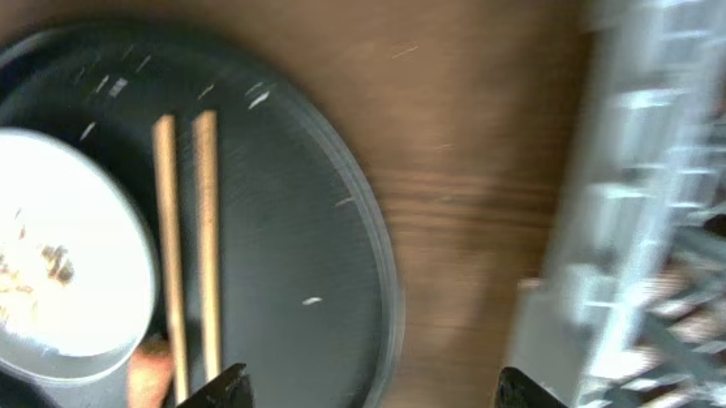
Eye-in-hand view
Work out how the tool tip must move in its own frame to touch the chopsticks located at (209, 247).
left 11.3 cm, then down 6.2 cm, then forward 19.4 cm

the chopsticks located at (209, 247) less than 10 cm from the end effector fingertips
no

